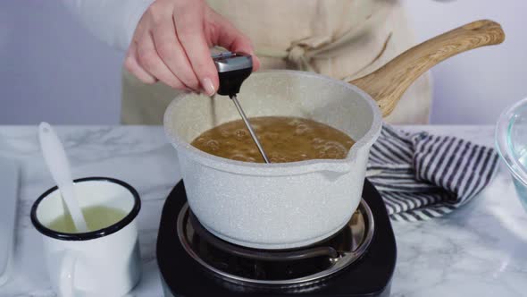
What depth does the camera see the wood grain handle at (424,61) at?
around 86.5 cm
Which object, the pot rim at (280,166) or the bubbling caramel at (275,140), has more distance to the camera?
the bubbling caramel
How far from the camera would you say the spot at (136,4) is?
around 97.8 cm
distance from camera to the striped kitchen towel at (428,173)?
around 91.4 cm
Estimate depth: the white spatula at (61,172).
around 76.8 cm
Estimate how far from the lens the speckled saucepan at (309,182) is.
around 70.4 cm
